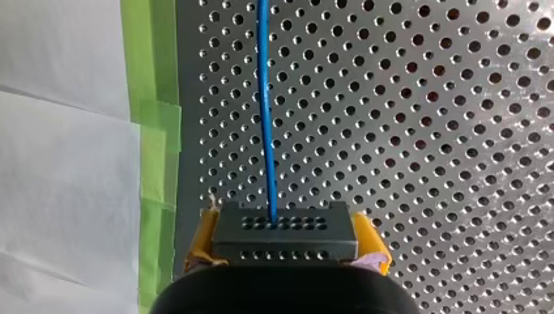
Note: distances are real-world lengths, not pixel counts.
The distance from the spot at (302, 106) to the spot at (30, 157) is 31.4 centimeters.
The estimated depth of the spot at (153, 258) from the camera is 44.3 centimeters.
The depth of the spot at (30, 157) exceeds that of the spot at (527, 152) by 13.0 centimeters.
